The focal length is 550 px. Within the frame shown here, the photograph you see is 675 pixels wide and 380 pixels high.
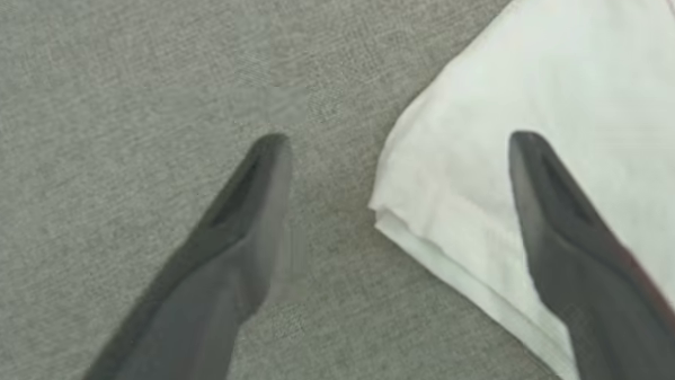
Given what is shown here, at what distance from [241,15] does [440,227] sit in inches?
3.65

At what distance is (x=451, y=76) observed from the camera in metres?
0.163

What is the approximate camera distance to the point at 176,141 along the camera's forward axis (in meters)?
0.180

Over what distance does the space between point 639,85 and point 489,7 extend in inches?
2.03

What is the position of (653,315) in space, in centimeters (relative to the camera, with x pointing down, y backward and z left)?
(1.5, -6.4, -3.7)

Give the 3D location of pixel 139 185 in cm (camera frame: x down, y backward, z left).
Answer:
(-0.2, -18.3, 6.4)

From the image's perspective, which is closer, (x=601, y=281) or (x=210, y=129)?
(x=601, y=281)

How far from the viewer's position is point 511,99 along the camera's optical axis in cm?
16.2

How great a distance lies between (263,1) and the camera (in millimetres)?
174

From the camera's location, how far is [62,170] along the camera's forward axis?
0.186m

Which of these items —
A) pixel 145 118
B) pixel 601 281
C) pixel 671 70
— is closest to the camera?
pixel 601 281

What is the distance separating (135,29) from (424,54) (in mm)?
96

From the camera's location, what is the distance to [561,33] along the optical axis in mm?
160

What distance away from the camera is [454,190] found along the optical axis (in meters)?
0.166

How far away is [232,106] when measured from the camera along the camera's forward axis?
0.177 m

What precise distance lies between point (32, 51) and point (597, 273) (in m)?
0.189

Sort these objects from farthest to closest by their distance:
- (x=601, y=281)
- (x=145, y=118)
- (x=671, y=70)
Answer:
(x=145, y=118)
(x=671, y=70)
(x=601, y=281)

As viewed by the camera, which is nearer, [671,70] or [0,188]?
[671,70]

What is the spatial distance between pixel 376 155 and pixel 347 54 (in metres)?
0.033

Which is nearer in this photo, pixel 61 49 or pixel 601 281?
pixel 601 281

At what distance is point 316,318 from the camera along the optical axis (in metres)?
0.178

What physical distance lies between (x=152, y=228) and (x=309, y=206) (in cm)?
5.1

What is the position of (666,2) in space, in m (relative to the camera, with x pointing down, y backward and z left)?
(-0.057, -0.154, -0.100)
